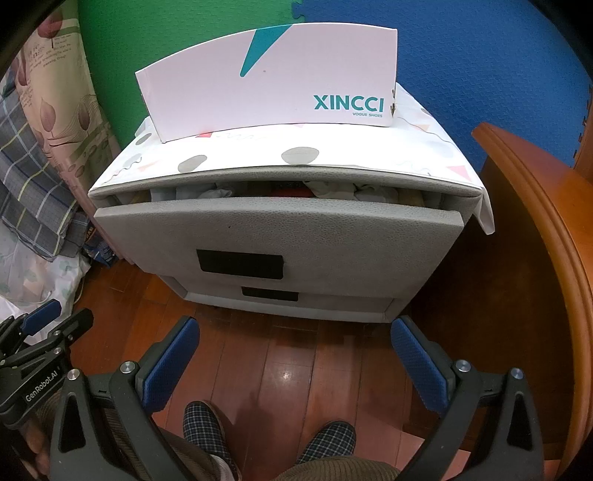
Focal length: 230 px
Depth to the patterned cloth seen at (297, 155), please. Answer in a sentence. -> It's about 184 mm away.
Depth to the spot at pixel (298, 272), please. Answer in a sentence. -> It's about 262 mm away.
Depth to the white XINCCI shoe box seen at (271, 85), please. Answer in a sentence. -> It's about 191 mm away.
